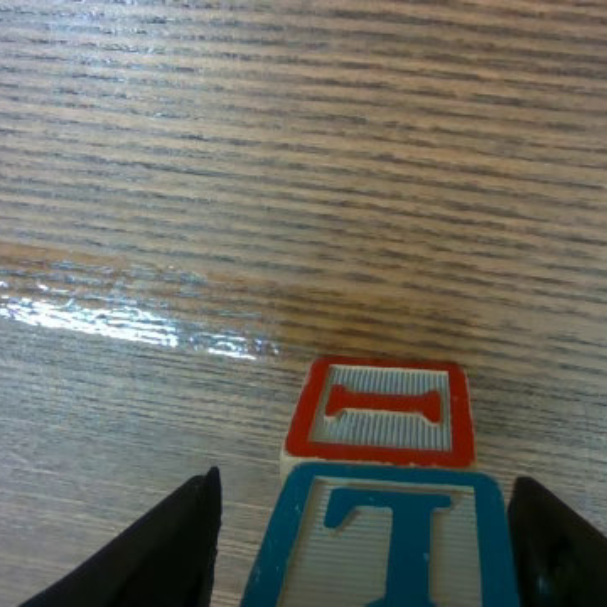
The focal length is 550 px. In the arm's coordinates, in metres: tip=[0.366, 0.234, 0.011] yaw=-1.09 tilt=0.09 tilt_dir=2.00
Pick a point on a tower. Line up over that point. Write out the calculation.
Tower: pixel (380, 476)
Going straight down, the gripper lands at: (373, 424)
Gap right in the image: about 0.003 m
Gap up in the image: about 0.017 m, after correcting for the viewing angle (in raw pixels, the point is below the landing spot)
Image right, in the arm's axes = (cos(yaw), sin(yaw)) = (cos(-1.09), sin(-1.09)) = (0.462, -0.887)
Image up, in the arm's axes = (-sin(yaw), cos(yaw)) = (0.887, 0.462)
Move = gap right * image right + gap up * image up = 0.003 * (0.462, -0.887) + 0.017 * (0.887, 0.462) = (0.016, 0.005) m
New position = tip + move = (0.366, 0.234) + (0.016, 0.005) = (0.382, 0.239) m
Length of the move = sqrt(0.016^2 + 0.005^2) = 0.017 m
Lined up before the move (within 0.02 m)? 0.017 < 0.02, so yes
